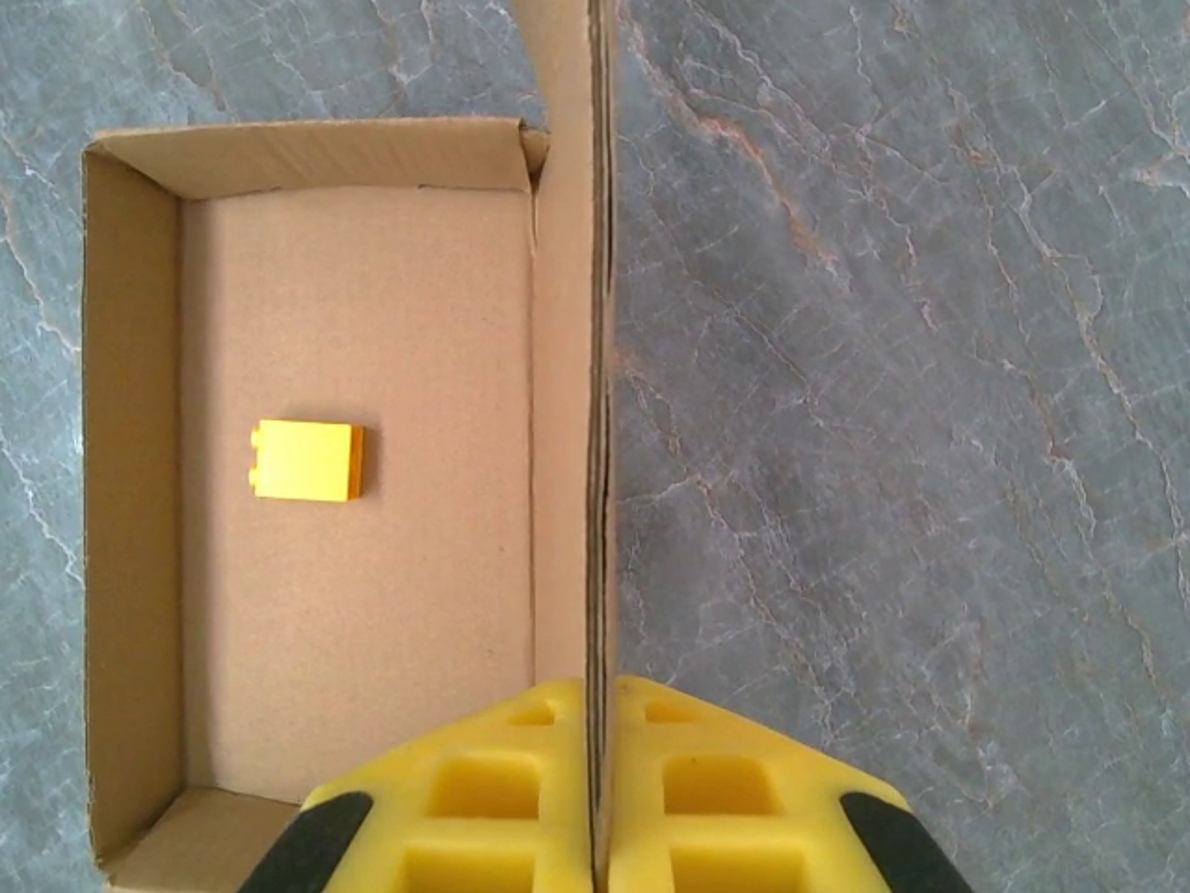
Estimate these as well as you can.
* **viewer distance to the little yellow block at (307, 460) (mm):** 295
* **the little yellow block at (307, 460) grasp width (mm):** 42
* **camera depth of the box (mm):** 307
